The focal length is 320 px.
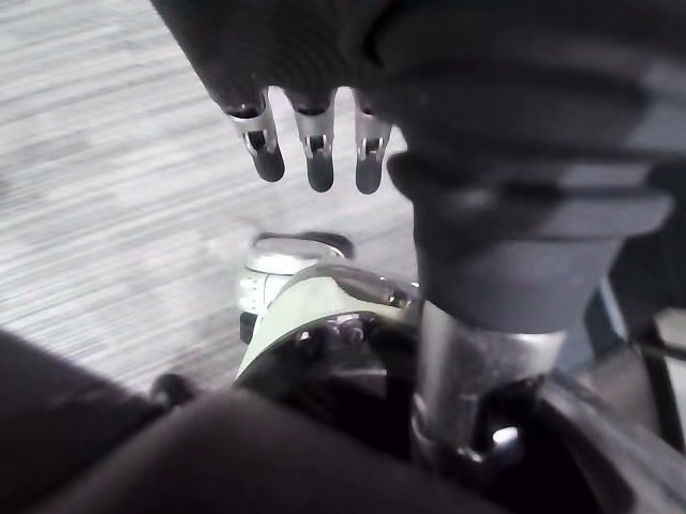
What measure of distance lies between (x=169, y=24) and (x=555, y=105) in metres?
0.090

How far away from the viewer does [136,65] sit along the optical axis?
56.9 centimetres

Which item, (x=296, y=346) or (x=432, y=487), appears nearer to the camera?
(x=432, y=487)

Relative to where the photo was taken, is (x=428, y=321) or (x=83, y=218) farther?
(x=83, y=218)

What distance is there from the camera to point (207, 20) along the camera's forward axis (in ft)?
0.238

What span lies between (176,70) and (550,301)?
72.3cm

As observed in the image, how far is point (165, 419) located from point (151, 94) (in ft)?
2.260

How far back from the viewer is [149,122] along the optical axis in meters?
0.577

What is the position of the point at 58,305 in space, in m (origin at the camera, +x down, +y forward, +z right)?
(0.066, 0.556, -0.504)

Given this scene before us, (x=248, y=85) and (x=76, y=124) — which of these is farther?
(x=76, y=124)

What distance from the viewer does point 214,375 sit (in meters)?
0.615

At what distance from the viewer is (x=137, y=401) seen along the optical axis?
68 millimetres

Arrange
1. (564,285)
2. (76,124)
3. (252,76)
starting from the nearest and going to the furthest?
(564,285) < (252,76) < (76,124)

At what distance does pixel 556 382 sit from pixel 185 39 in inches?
5.04

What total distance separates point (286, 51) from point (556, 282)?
3.10 inches

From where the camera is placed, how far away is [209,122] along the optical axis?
23.53 inches

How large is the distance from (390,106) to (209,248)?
606mm

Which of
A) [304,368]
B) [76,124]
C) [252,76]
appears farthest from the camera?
[76,124]

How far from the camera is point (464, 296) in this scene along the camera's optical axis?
0.237ft

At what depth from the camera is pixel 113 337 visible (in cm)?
57.5

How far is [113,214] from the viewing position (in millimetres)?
569

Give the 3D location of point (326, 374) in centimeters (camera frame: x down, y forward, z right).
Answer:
(3.9, 11.7, -0.9)

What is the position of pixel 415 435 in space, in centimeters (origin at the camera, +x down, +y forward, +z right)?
(5.0, 9.6, 1.9)
